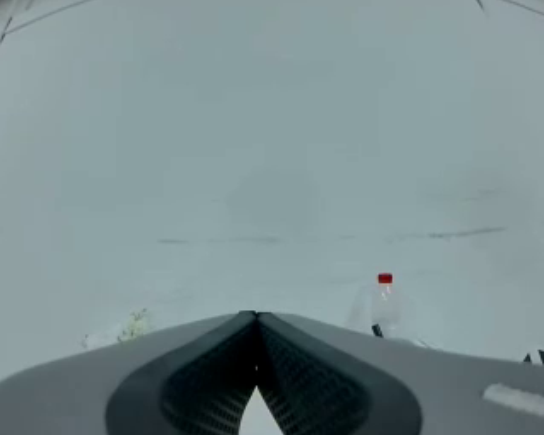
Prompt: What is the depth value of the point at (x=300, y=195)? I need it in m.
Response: 0.657 m

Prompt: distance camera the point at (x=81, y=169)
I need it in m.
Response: 0.666 m

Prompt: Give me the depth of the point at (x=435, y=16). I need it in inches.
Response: 28.8 in

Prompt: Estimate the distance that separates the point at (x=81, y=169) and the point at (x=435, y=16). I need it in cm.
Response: 138.3 cm

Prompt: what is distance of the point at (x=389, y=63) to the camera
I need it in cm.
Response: 70.4 cm

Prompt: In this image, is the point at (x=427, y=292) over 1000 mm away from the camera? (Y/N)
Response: N

